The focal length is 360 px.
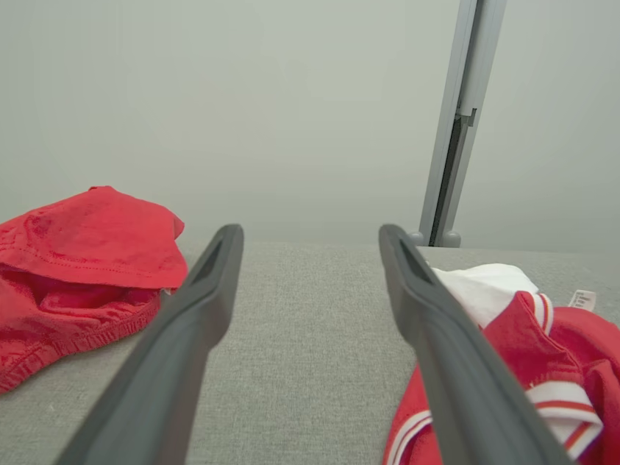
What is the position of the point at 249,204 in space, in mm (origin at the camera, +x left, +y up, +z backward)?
(120, 55, -721)

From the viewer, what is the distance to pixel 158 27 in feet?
1.898

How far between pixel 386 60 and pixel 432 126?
0.484ft

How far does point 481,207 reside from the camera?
0.738 metres

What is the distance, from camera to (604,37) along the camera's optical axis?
587mm

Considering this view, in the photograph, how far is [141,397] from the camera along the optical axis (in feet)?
0.204

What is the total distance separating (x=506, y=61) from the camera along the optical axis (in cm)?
61.0

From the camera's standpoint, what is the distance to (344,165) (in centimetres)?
68.7

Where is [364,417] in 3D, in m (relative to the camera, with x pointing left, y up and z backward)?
(-0.034, -0.116, -0.232)

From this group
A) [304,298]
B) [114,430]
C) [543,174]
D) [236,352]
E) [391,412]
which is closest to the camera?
[114,430]

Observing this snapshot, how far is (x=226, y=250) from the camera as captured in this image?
0.093m

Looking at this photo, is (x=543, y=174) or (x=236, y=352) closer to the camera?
(x=236, y=352)

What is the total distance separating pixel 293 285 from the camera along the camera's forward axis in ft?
1.181

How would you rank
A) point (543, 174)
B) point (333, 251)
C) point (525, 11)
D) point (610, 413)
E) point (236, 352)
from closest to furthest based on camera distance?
point (610, 413), point (236, 352), point (333, 251), point (525, 11), point (543, 174)

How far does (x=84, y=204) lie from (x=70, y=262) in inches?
1.82

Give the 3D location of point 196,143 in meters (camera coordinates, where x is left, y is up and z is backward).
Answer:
(0.210, 0.166, -0.666)

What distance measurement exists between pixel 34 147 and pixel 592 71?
103.7 centimetres

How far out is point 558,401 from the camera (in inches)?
6.92

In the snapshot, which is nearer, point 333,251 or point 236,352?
point 236,352

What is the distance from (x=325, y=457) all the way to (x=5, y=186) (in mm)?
801

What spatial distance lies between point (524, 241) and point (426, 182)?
0.902 feet

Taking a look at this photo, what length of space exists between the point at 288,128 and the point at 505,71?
0.406 metres
